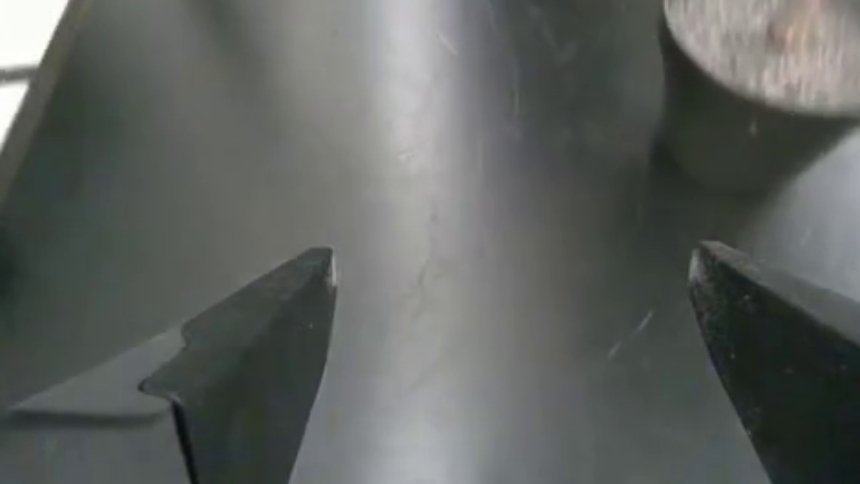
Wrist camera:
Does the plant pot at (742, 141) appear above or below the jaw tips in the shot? above
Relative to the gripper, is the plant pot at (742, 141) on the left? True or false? false
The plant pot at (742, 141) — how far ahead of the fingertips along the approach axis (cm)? 17 centimetres
